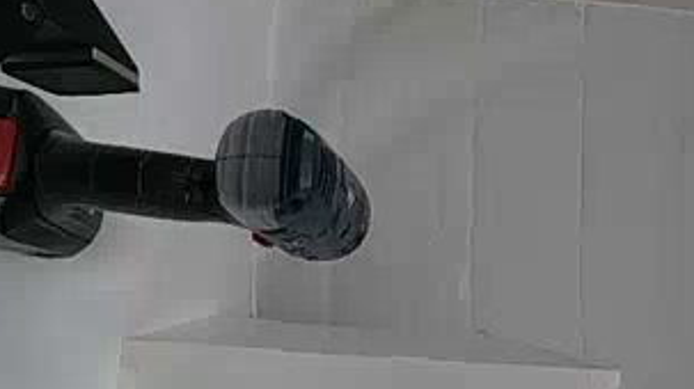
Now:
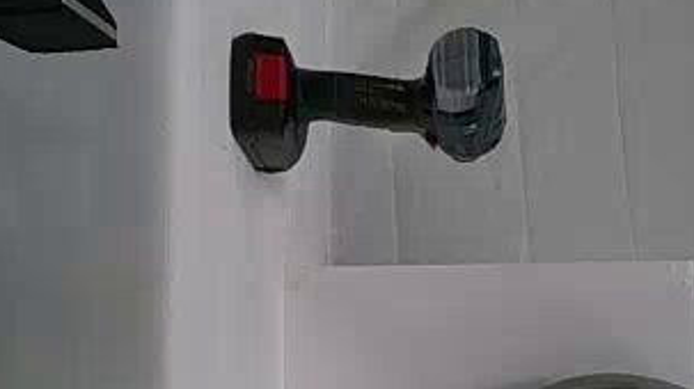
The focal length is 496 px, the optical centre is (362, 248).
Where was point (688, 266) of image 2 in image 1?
[611, 377]
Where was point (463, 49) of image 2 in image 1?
[258, 148]
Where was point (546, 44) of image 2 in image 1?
[512, 68]
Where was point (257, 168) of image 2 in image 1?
[22, 252]
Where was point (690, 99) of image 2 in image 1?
[656, 143]
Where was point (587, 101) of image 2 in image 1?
[549, 135]
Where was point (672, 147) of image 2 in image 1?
[632, 193]
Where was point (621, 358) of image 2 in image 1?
out of view
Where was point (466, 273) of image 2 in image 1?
[345, 367]
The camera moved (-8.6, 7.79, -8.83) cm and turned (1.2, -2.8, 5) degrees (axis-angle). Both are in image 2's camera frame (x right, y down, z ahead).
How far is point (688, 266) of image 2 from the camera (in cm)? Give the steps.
Same point in image 1: (611, 377)
Lens distortion: small
Corrected for the turn = (611, 377) rotated by (-1.2, 2.8, -5) degrees = (655, 368)
Parallax in y = 368 - 266 = 102 px
Pixels from centre = 368 - 248 = 120 px
Depth = (focal length × move down - pixels from centre × move ahead) / parallax = (496 × 7.79 - 120 × (-8.83)) / 102 = (3863.84 - (-1059.6)) / 102 = 4923.44 / 102 = 48.3 cm
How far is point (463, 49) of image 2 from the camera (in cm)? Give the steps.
Same point in image 1: (258, 148)
Lens distortion: small
Corrected for the turn = (258, 148) rotated by (-1.2, 2.8, -5) degrees = (276, 168)
Parallax in x = 276 - 463 = -187 px
Pixels from centre = 276 - 362 = -86 px
Depth = (focal length × move right - pixels from centre × move ahead) / parallax = (496 × (-8.6) - (-86) × (-8.83)) / (-187) = (-4265.6 - 759.38) / (-187) = -5024.98 / (-187) = 26.9 cm
